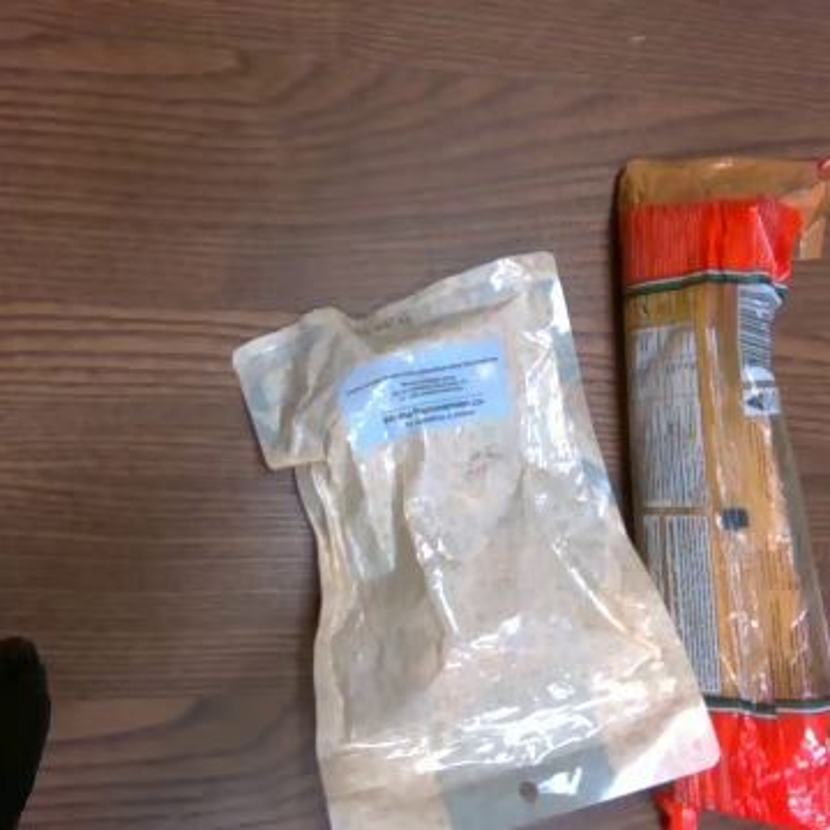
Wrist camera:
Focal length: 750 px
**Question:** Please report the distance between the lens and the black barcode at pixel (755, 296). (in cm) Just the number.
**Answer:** 30.9

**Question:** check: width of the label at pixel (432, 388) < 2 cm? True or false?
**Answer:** False.

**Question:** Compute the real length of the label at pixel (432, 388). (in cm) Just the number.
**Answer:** 7.2

